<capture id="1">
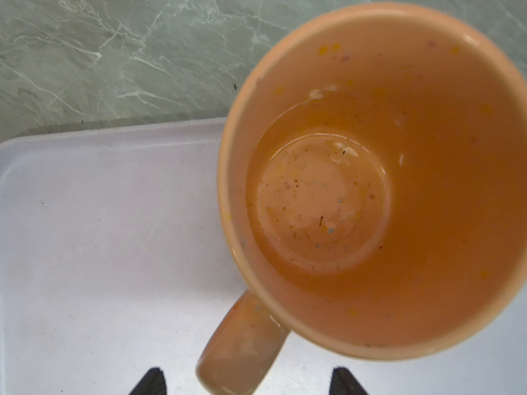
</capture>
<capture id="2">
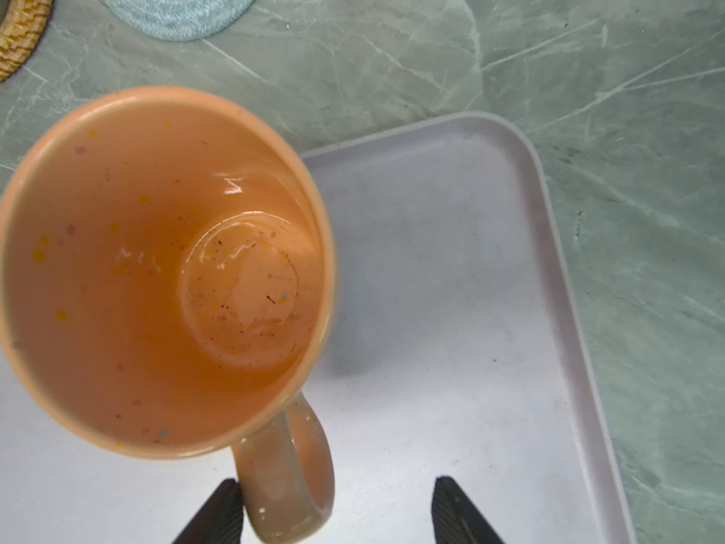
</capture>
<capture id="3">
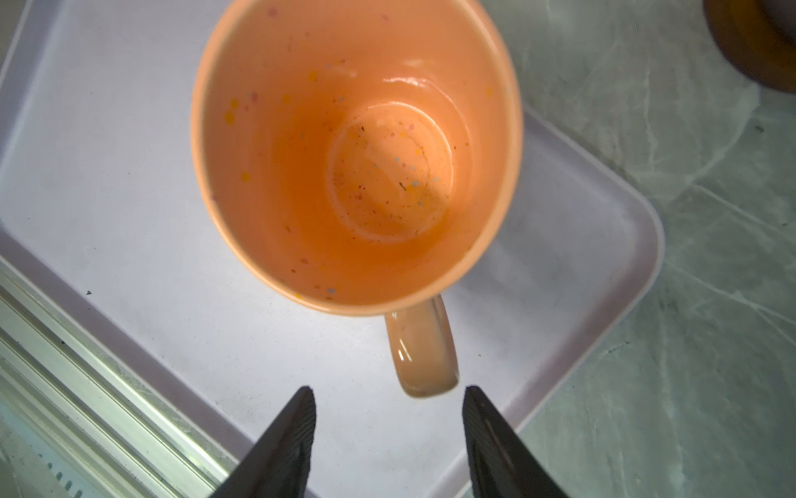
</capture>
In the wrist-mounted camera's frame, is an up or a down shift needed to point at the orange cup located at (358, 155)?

up

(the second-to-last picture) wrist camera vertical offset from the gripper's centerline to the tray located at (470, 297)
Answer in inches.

up 0.3

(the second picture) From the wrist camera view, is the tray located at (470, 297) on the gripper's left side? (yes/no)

no

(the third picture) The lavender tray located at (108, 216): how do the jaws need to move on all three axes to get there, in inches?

left 7.5, up 0.6, forward 4.7

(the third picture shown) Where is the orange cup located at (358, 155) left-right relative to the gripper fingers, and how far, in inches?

left 0.5

